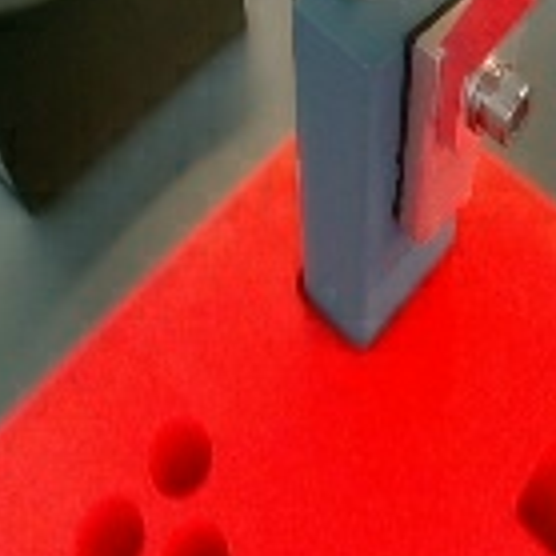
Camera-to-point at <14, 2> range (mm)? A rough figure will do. 220
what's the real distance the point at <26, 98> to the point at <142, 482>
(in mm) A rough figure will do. 133
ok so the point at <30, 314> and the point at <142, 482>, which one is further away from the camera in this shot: point at <30, 314>
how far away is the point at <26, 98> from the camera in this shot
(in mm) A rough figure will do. 236
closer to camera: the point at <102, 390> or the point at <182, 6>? point at <102, 390>
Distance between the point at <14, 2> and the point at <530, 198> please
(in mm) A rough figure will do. 174
